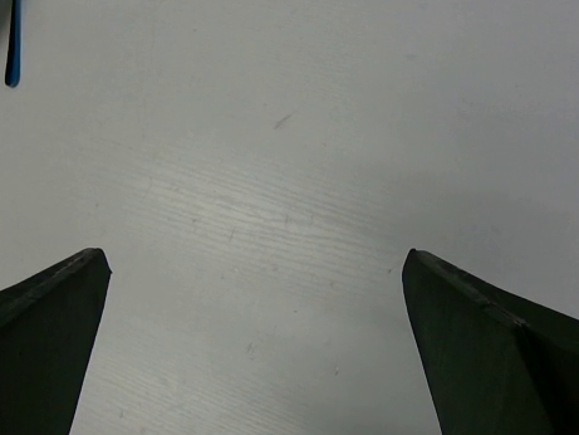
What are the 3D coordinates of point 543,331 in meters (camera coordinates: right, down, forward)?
(0.043, 0.019, 0.088)

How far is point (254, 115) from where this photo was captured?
33.1 cm

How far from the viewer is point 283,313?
310 mm

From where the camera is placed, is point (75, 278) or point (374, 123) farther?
point (374, 123)

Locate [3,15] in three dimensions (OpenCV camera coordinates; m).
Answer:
(-0.227, -0.160, 0.366)

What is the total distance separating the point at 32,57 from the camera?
35.7 centimetres

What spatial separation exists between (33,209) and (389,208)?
245 mm

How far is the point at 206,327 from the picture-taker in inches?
12.33

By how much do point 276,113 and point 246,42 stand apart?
0.193 ft

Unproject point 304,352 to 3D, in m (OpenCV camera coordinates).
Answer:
(0.009, 0.081, 0.306)

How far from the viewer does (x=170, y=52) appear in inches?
13.60

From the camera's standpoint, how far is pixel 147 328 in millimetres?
317

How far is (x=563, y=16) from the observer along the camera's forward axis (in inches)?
12.64

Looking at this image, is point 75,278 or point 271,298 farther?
point 271,298

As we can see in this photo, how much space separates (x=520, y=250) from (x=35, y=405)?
0.272 meters

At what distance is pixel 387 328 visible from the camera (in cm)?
30.4

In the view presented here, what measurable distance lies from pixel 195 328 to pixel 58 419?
201 mm

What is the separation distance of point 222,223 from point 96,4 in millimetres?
200

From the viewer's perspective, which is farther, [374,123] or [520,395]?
[374,123]

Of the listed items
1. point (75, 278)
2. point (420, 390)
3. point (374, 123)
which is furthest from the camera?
point (374, 123)

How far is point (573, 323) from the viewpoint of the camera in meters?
0.090

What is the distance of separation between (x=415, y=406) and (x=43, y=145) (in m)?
0.302

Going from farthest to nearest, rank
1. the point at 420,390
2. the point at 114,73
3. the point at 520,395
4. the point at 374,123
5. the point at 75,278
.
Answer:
the point at 114,73 > the point at 374,123 > the point at 420,390 > the point at 75,278 > the point at 520,395
